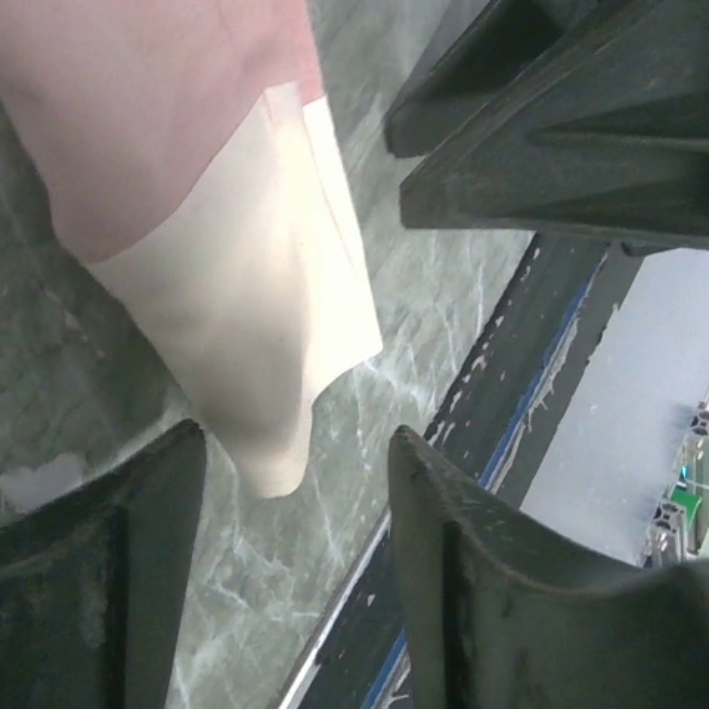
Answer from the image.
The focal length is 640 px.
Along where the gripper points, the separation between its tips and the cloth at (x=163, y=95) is 3 centimeters.
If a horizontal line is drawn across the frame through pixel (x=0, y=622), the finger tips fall above it.
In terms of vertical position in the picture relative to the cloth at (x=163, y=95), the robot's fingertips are further down.
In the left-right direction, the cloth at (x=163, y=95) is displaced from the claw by 2 centimeters left.
